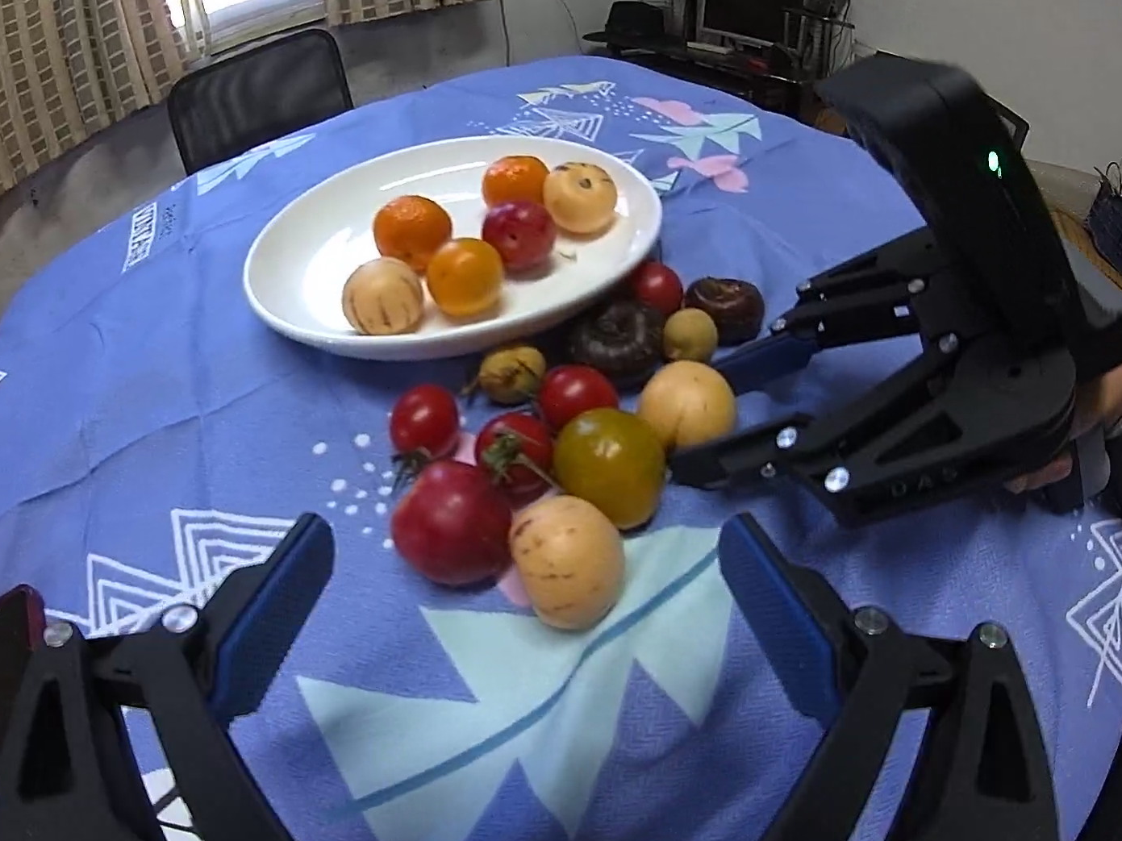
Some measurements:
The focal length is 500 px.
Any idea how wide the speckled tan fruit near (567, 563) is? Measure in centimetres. 3.2
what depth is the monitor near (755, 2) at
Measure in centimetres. 121.0
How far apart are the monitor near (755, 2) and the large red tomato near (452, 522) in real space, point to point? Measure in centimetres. 190.1
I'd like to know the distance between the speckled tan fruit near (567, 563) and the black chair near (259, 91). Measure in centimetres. 118.9
